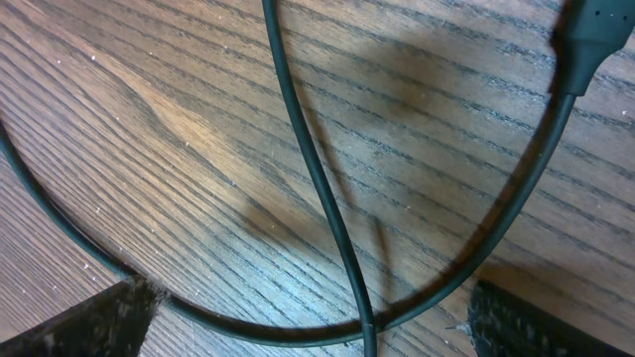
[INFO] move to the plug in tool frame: right 0.065 m / up 0.073 m / forward 0.010 m
